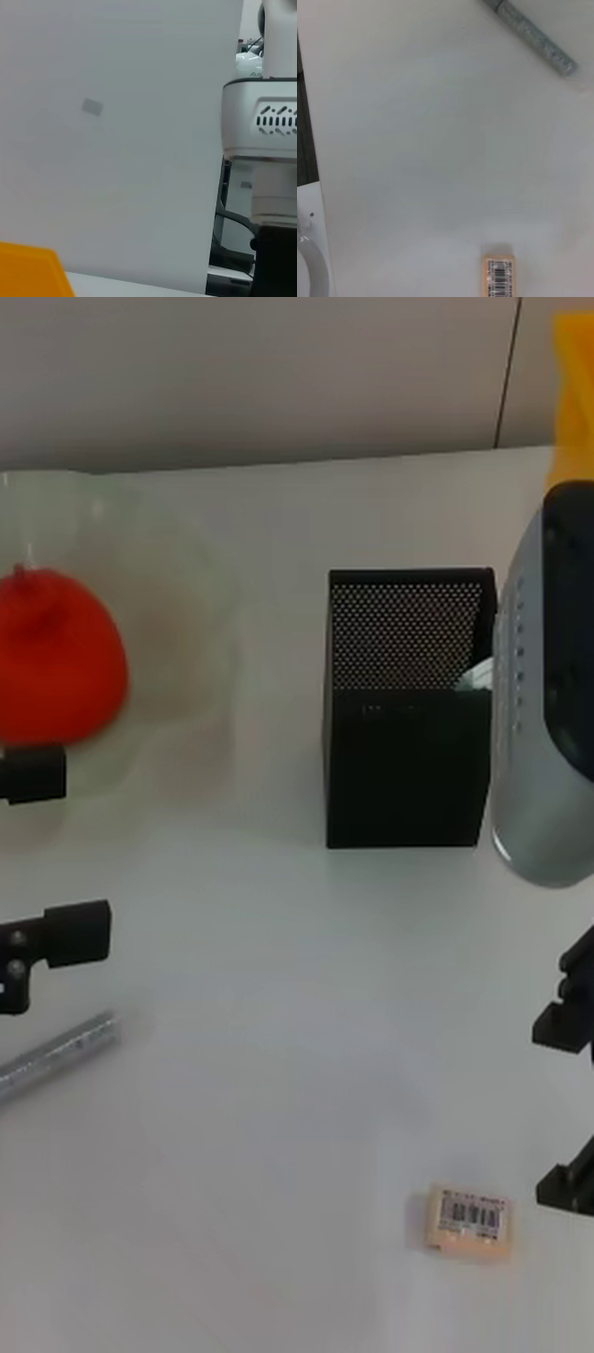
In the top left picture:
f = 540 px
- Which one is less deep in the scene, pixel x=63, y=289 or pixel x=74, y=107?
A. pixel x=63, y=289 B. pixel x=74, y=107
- A.
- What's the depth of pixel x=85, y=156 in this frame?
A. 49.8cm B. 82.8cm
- B.
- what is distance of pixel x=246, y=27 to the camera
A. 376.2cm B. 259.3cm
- B.
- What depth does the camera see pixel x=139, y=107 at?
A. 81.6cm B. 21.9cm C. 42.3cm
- A.
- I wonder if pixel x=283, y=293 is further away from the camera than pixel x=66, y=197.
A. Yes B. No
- B.
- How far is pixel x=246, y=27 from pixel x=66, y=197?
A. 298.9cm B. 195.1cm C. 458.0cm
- B.
